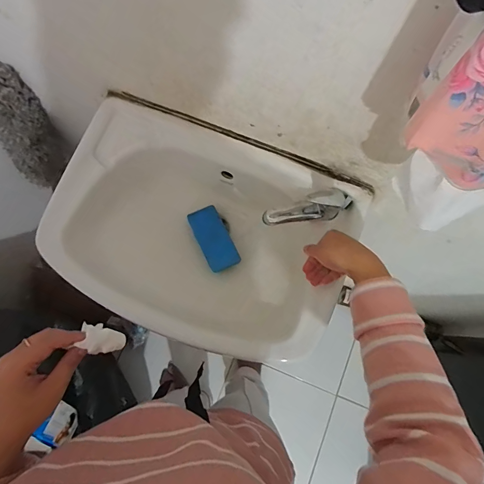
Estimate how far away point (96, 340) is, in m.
0.364
